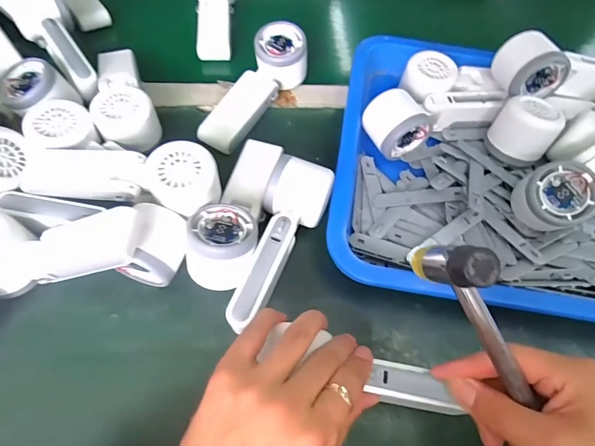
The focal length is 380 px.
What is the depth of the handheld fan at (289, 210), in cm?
33.3
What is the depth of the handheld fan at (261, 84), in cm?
42.6
